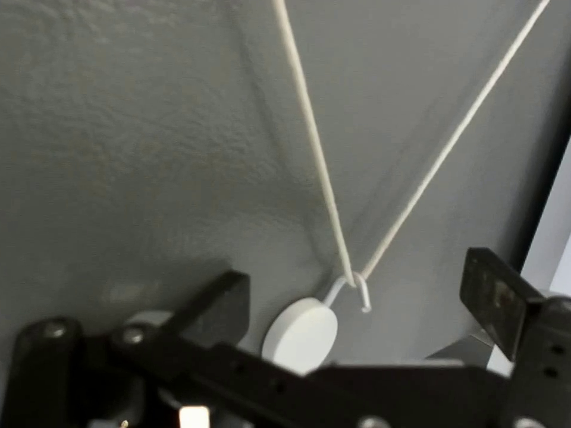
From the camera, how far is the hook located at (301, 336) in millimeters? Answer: 161
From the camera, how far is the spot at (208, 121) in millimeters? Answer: 111
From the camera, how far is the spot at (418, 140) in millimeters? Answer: 172
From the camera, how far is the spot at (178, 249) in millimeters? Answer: 119
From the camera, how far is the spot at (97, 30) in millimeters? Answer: 87
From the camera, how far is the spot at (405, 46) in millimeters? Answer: 147
